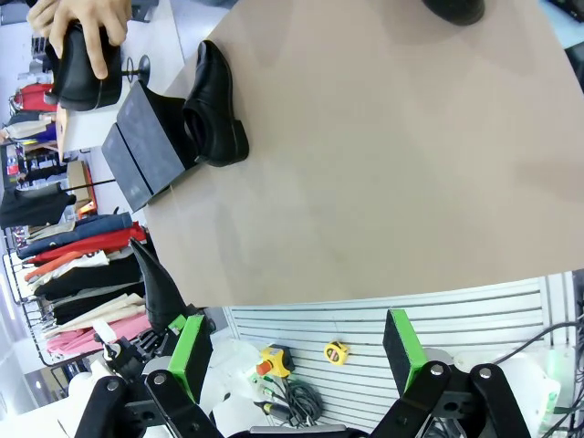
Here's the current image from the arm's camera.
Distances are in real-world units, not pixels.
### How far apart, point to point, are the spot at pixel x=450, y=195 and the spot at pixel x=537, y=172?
I'd say 0.115 m.

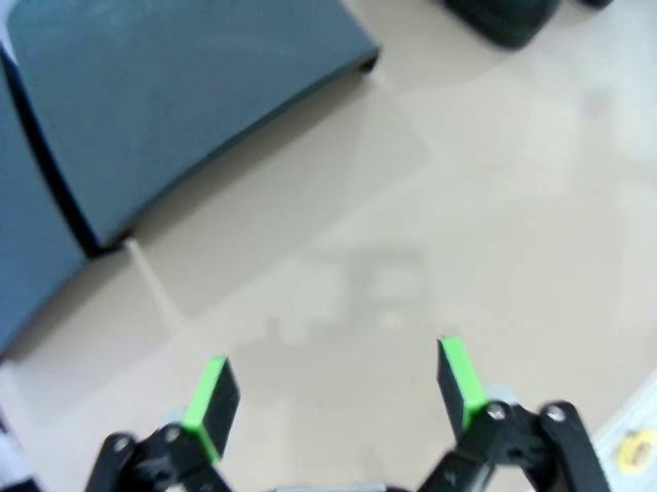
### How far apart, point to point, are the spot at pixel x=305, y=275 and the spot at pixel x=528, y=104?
I'd say 0.222 m.

